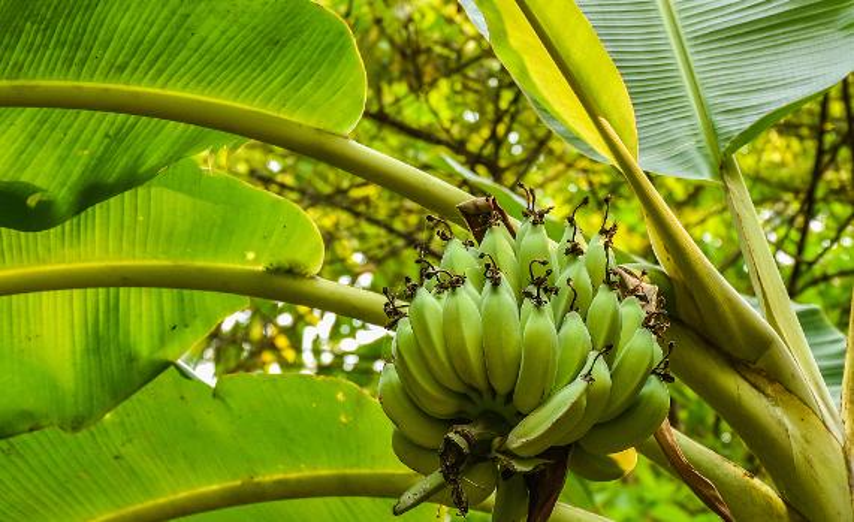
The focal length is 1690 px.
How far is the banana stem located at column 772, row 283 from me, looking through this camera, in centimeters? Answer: 205
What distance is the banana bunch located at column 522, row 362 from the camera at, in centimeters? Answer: 171
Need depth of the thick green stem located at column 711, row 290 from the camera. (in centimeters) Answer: 190
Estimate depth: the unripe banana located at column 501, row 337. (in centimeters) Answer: 172
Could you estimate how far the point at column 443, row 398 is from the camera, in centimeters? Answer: 175
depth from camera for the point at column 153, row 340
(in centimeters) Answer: 235
